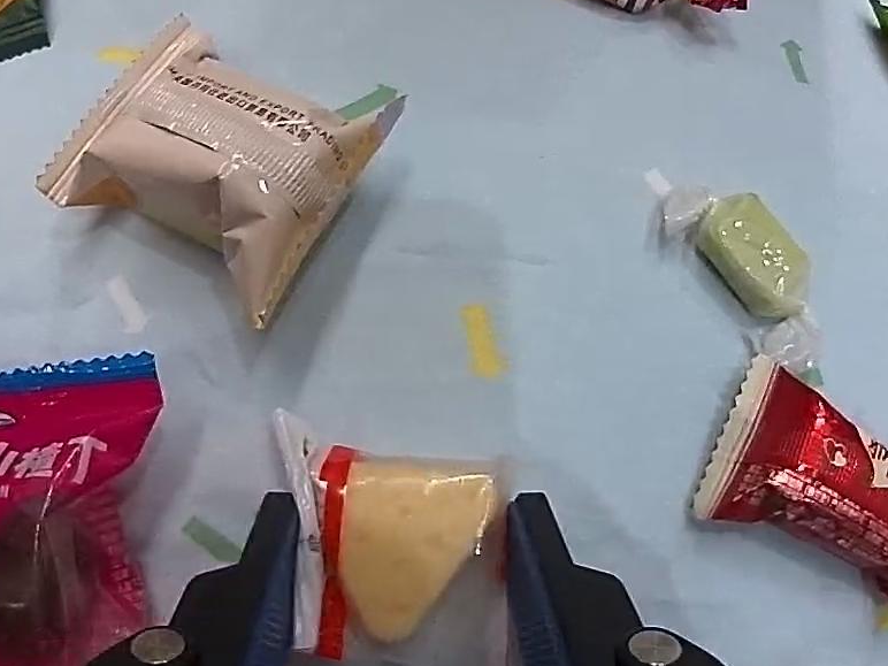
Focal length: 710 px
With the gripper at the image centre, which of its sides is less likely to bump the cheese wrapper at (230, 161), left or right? Right
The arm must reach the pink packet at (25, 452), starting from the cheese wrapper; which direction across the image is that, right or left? Left
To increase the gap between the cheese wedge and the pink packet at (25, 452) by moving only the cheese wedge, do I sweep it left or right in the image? Right
